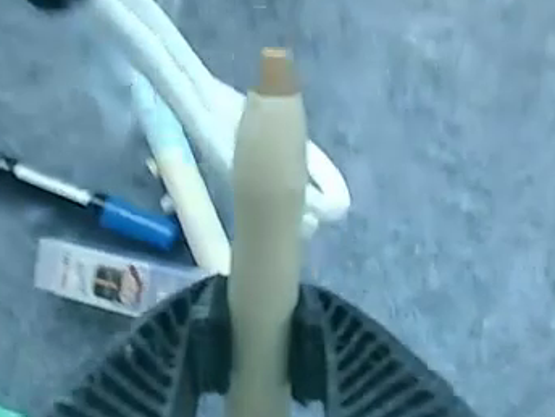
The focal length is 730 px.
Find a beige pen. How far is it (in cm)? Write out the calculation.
Pixel: (270, 167)
Opposite edges: (227, 298), (295, 301)
Size in the image = sqrt((295 - 227)^2 + (301 - 298)^2) = 68 px
Real size ≈ 1.1 cm
Depth = focal length * real size / size in the image = 730 * 1.1 / 68 = 11.8 cm
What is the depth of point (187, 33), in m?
0.255
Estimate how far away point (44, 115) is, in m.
0.258
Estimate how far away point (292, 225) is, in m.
0.114
